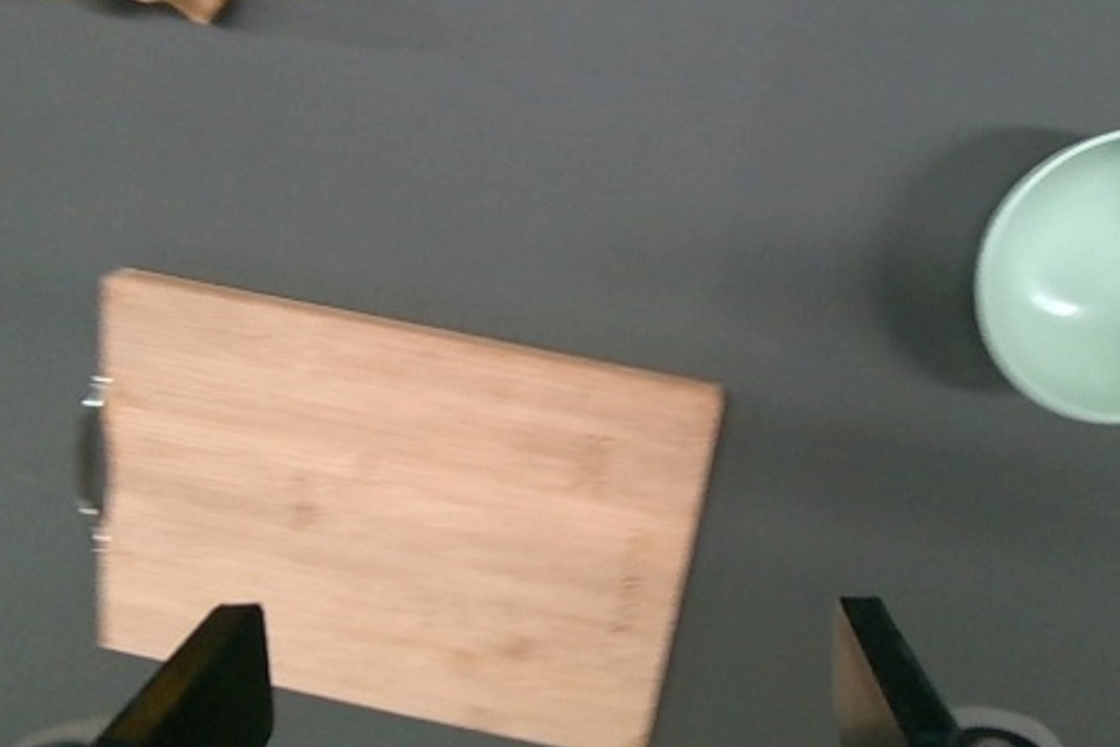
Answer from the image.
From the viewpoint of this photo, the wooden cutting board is 20.9 inches away.
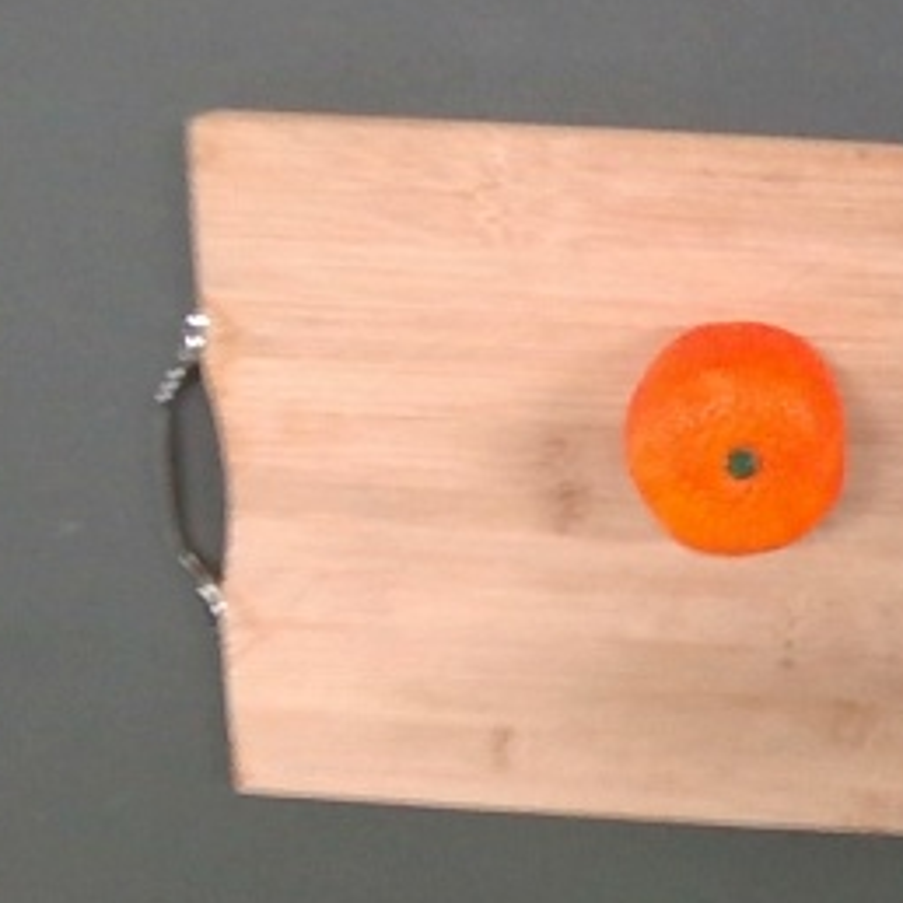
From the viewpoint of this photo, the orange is 14.9 inches away.
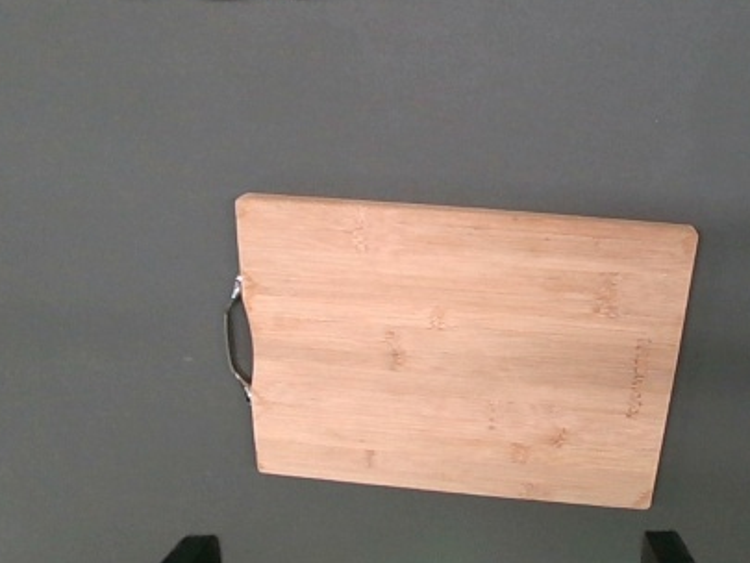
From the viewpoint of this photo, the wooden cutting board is 21.5 inches away.
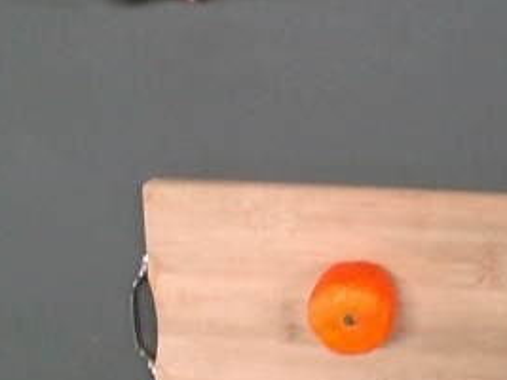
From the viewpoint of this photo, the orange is 20.8 inches away.
